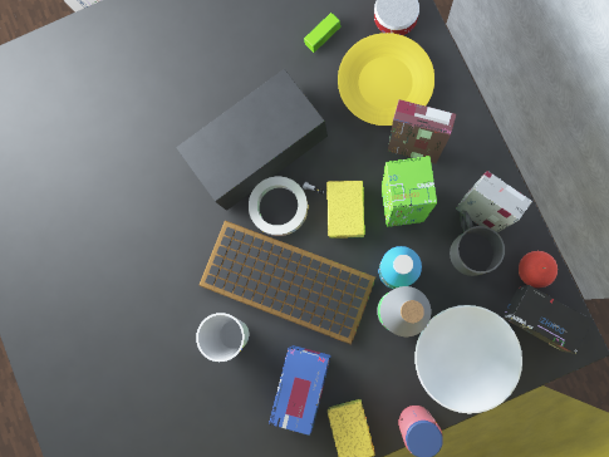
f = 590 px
i need the depth for pixel 246,273 Roughly 1082 millimetres from the viewpoint.
Compute the depth of pixel 220,315 in camera coordinates. Depth: 996 millimetres.
Estimate the camera's range to the cup @ 221,337. 1083 millimetres from the camera.
What is the depth value of the box @ 254,139? The depth is 1037 millimetres.
From the camera, how far is the bottle @ 406,311? Roughly 767 millimetres.
If I'm looking through this camera, how far away is the block @ 322,33? Roughly 1121 millimetres.
How far is the bottle @ 406,311 from the cup @ 221,337? Best guess: 436 millimetres.
